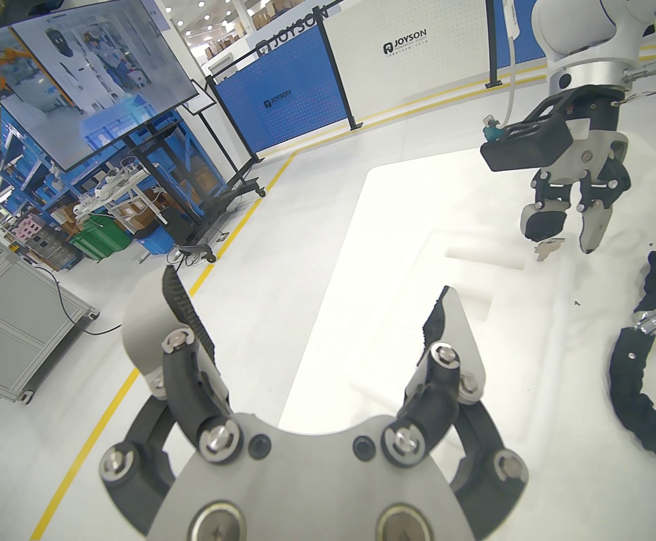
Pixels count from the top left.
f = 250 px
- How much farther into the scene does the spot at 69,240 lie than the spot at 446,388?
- I'd say 3.70 metres.
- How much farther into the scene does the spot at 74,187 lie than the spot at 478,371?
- I'd say 2.63 metres.
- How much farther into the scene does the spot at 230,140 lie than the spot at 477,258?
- I'd say 2.99 metres.
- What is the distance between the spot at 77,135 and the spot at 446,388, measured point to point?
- Looks like 2.13 metres.
